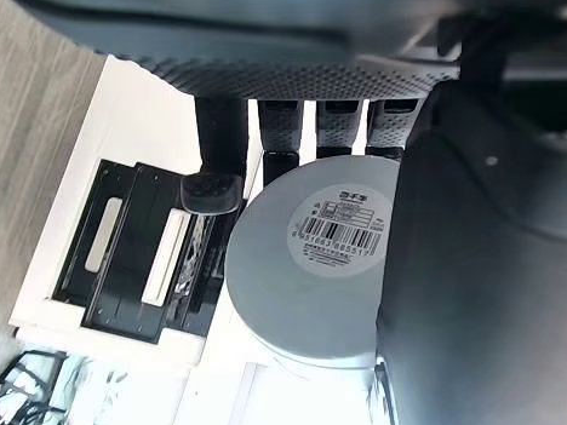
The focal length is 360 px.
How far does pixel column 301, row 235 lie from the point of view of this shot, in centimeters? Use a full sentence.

Looking through the camera, pixel column 301, row 235 is about 10.9 cm away.

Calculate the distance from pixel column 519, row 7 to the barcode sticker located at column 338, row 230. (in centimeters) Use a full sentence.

In the real scene, pixel column 519, row 7 and the barcode sticker located at column 338, row 230 are separated by 7.2 cm, point to point.

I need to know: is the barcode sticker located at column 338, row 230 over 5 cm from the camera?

Yes.

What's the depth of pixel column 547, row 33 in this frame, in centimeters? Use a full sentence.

In camera coordinates, pixel column 547, row 33 has a depth of 4.0 cm.

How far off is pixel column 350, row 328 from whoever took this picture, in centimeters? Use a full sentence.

In camera coordinates, pixel column 350, row 328 has a depth of 9.0 cm.

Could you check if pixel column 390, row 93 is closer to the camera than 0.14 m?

Yes.

